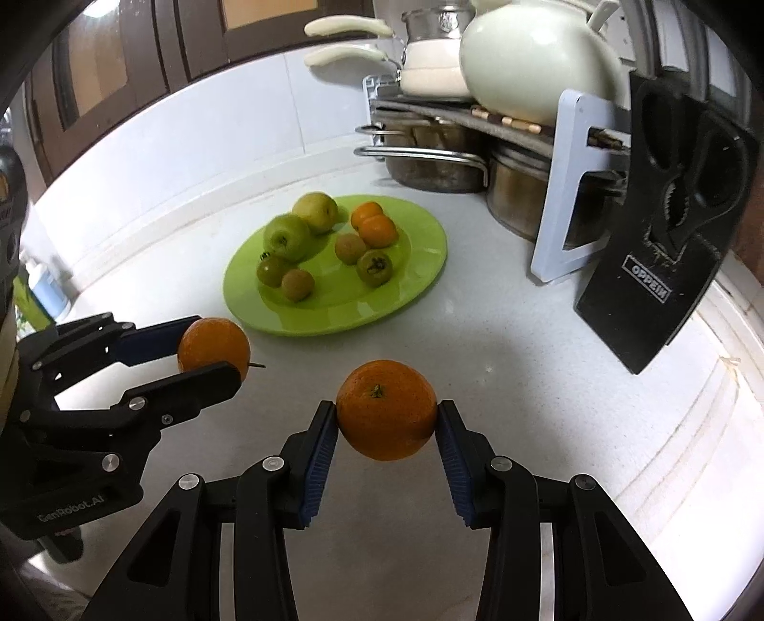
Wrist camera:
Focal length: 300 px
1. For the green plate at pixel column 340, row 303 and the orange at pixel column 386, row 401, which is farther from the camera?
the green plate
